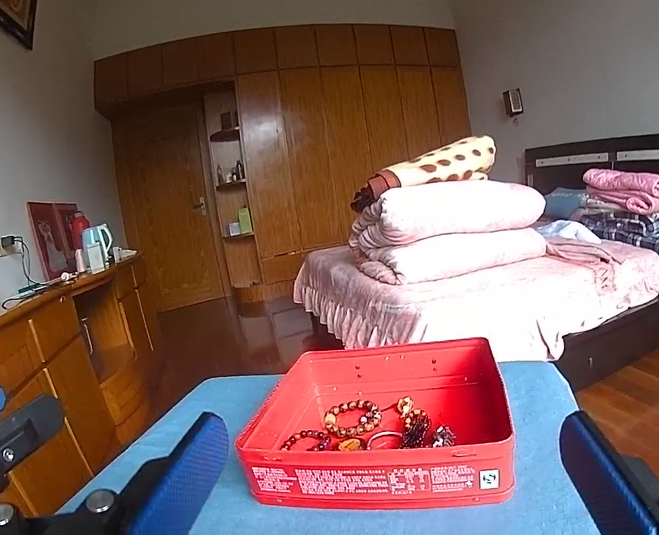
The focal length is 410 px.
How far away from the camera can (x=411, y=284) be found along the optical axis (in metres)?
1.287

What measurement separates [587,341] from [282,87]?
3263mm

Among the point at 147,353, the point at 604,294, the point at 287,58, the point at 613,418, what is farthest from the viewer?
the point at 287,58

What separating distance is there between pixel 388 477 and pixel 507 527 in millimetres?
108

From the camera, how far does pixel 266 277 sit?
3.661 metres

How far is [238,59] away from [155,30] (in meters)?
0.916

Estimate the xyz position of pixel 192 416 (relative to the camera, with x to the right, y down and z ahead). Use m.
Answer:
(-0.212, 0.215, 0.556)

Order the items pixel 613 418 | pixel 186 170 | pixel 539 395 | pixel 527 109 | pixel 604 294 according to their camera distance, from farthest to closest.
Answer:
pixel 186 170 > pixel 527 109 > pixel 604 294 > pixel 613 418 > pixel 539 395

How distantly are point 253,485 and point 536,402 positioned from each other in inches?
13.15

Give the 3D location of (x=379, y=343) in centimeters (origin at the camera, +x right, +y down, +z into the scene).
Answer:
(15.6, 24.1, 127.6)

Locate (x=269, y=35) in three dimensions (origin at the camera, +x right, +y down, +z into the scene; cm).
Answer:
(-63.9, -217.2, 335.9)

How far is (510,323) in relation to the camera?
43.28 inches

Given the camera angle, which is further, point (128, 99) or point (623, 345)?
point (128, 99)

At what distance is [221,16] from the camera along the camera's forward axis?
127.12 inches

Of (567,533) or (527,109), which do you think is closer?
(567,533)

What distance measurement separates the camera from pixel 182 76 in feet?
10.637

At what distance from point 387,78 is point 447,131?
81.5 centimetres

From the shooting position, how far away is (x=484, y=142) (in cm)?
139.4

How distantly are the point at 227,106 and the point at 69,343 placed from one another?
9.722 feet

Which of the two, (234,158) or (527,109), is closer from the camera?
(527,109)

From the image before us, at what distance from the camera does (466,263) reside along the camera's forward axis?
1322 millimetres

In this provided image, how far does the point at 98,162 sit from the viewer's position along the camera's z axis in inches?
124.96

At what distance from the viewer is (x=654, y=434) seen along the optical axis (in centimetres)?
85.9
